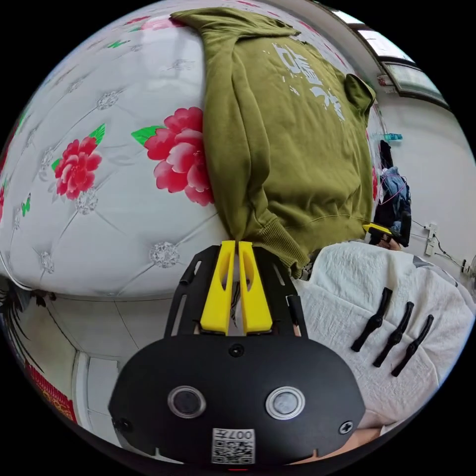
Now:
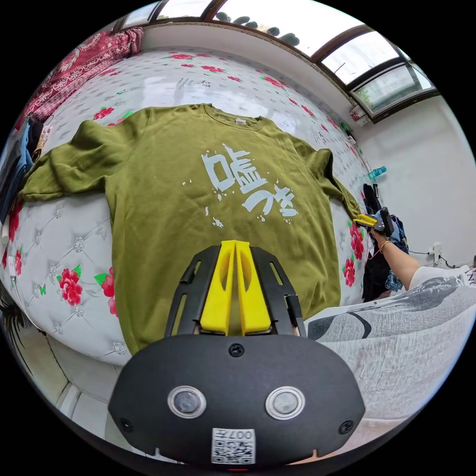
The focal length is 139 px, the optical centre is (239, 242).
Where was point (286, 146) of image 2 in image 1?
[329, 70]
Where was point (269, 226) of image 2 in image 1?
[330, 116]
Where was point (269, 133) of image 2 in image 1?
[316, 55]
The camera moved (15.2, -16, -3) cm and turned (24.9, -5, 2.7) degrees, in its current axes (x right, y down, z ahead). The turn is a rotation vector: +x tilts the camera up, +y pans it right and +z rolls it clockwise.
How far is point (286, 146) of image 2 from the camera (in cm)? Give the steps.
In image 1: (329, 70)
Lens distortion: too large to triangulate
Depth ≈ 41.7 cm
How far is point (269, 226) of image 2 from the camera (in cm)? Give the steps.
In image 1: (330, 116)
Lens distortion: too large to triangulate
Depth ≈ 32.0 cm
